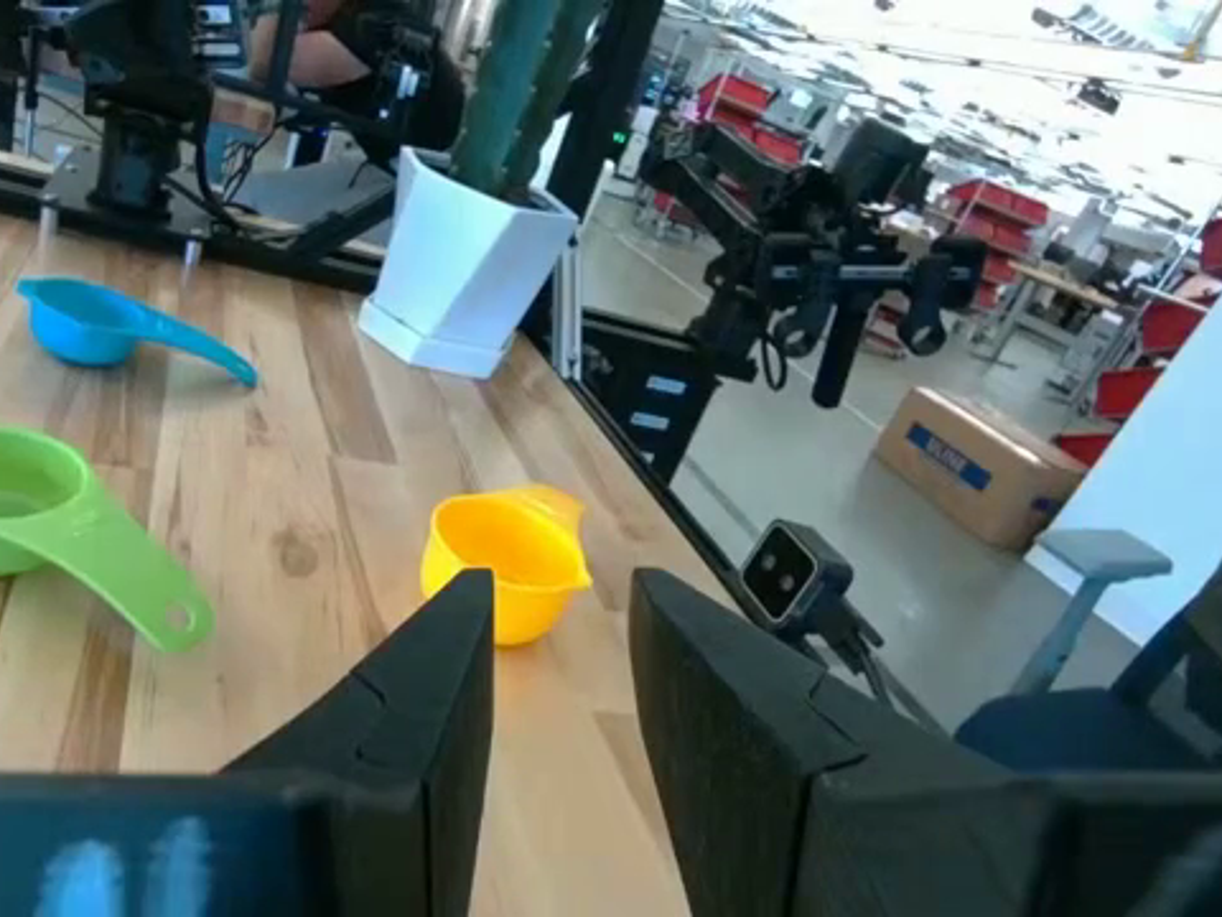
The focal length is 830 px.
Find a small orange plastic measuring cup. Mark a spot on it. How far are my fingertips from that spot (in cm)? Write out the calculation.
Where the fingertips would meet: at (573, 610), depth ≈ 11.0 cm
Small orange plastic measuring cup: at (505, 531), depth ≈ 39.7 cm
Ahead = object depth - fingertip depth = 39.7 - 11.0 = 28.7 cm
Right of the fingertips ≈ -0.6 cm
Down from the fingertips ≈ 1.2 cm
Straight-line distance = √(ahead² + right² + down²) = √(28.7² + (-0.6)² + 1.2²) = 28.7 cm
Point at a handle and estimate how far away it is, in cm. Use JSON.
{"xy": [87, 536], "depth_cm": 29.9}
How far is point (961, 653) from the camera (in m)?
2.406
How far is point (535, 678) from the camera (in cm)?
36.2
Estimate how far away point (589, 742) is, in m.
0.338
